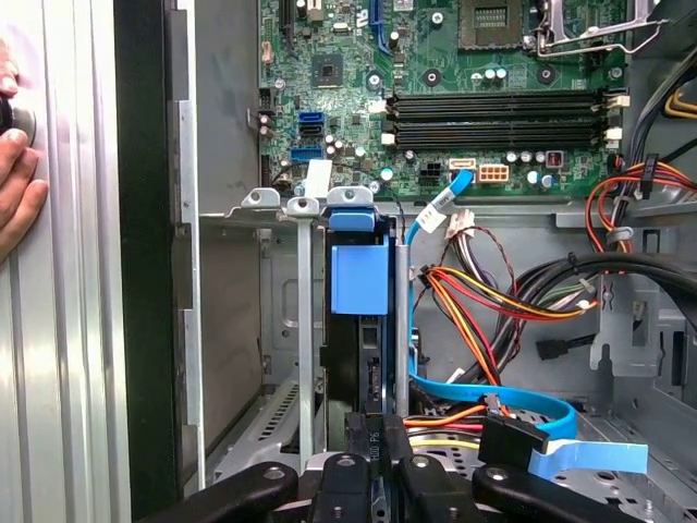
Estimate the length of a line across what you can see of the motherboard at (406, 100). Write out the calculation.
Physical span ≈ 23.3 cm
Edges: (259, 100), (616, 100)
Span in pixels = 616 − 259 = 357 px
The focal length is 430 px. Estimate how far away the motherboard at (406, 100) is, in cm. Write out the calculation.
Depth = focal length × physical span / span in pixels = 430 × 23.3 / 357 = 28.1 cm
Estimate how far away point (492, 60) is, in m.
0.29
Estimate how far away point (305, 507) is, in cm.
10.0
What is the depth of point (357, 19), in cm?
29.5
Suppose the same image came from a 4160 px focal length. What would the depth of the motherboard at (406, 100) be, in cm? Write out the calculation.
Depth = focal length × physical span / span in pixels = 4160 × 23.3 / 357 = 271.5 cm
